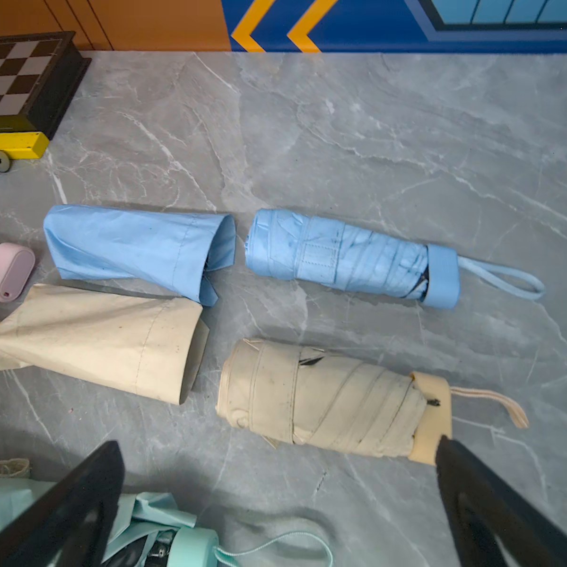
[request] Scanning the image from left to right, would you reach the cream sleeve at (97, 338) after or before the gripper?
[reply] before
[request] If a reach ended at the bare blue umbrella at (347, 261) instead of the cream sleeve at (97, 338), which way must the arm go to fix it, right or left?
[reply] left
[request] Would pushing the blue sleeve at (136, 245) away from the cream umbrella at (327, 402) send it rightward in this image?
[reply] no
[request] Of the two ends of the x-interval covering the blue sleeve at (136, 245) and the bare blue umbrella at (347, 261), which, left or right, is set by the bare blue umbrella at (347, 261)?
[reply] right
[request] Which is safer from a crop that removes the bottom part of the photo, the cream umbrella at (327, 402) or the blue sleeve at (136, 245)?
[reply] the blue sleeve
